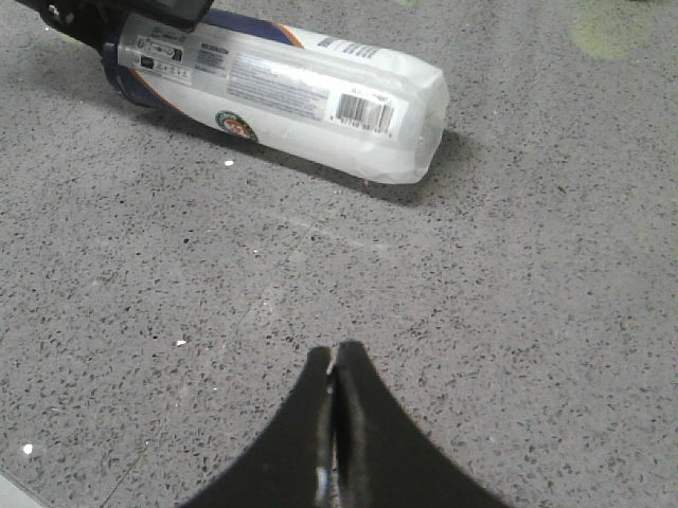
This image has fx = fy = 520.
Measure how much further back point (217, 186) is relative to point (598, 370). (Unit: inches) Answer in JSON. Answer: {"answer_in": 3.6}
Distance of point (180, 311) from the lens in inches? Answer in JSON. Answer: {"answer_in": 10.9}
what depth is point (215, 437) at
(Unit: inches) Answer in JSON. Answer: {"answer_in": 9.3}
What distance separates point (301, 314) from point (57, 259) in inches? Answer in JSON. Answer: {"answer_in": 5.9}
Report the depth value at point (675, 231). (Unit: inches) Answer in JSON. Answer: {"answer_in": 11.5}
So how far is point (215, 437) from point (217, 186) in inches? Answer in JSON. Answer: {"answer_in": 6.3}
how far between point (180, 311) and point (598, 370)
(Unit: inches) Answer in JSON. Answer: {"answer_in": 8.2}
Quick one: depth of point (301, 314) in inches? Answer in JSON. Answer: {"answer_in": 10.7}
